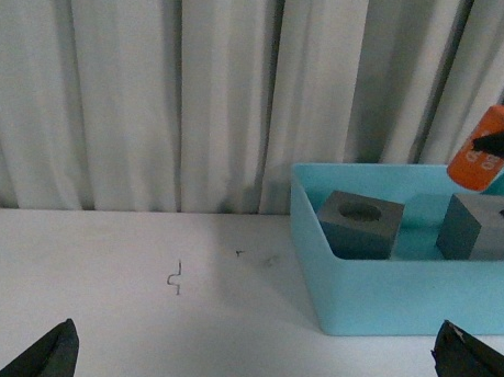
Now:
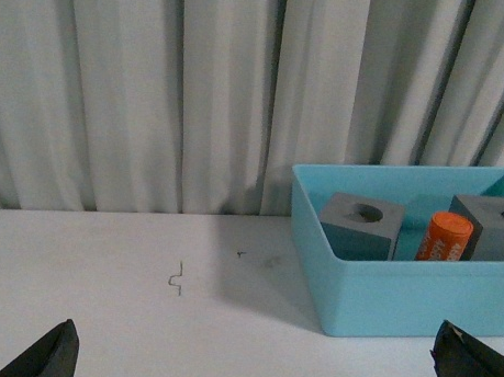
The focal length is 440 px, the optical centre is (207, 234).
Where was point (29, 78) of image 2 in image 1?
[26, 77]
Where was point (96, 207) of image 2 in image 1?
[94, 206]
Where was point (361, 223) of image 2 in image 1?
[360, 221]
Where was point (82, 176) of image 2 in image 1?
[81, 176]
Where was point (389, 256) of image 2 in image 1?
[388, 255]
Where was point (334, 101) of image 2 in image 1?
[333, 99]
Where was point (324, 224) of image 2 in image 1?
[323, 222]
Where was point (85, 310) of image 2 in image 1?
[83, 310]
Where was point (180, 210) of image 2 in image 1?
[179, 209]
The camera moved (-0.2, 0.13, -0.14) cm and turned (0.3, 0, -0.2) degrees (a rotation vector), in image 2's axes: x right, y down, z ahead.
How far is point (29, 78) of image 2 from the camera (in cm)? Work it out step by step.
Match in image 1: (26, 77)
Lens distortion: small
With the camera's turn undone = (26, 77) rotated by (-0.3, 0, 0.2) degrees = (27, 79)
Parallax in x = 27 - 29 = -2 px, too small to triangulate
Depth ≈ 55.3 cm
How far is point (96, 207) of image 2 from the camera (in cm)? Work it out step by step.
Match in image 1: (94, 206)
Lens distortion: small
With the camera's turn undone = (94, 206) rotated by (-0.3, 0, 0.2) degrees = (94, 208)
Parallax in x = 94 - 96 = -2 px, too small to triangulate
Depth ≈ 68.1 cm
